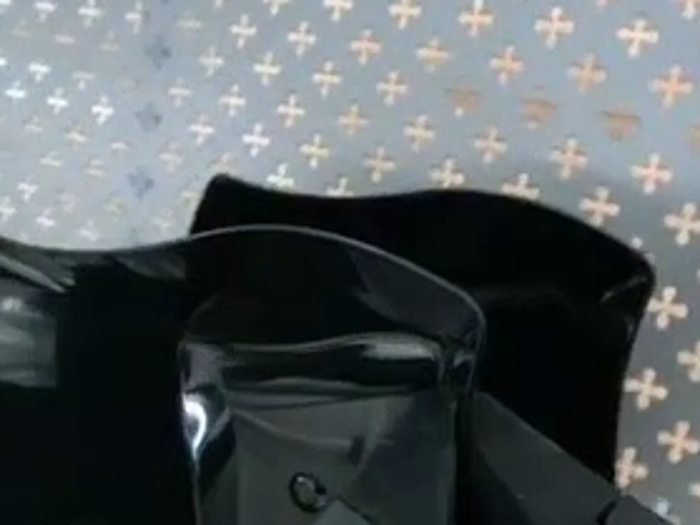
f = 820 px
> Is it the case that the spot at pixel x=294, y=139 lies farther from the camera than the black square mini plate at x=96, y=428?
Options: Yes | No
Yes
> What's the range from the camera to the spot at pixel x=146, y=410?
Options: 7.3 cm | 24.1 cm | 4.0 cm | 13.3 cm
13.3 cm
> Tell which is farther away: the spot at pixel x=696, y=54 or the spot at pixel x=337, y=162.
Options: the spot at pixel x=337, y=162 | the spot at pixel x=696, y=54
the spot at pixel x=337, y=162
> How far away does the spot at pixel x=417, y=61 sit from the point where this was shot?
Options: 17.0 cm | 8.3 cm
17.0 cm
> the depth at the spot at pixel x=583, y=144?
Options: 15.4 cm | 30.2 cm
15.4 cm
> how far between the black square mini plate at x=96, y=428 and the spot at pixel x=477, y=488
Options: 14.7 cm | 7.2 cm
7.2 cm
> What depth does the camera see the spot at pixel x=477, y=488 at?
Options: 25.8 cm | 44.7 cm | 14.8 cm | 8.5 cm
8.5 cm
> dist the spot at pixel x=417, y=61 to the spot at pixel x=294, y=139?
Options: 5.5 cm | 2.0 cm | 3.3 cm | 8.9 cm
3.3 cm
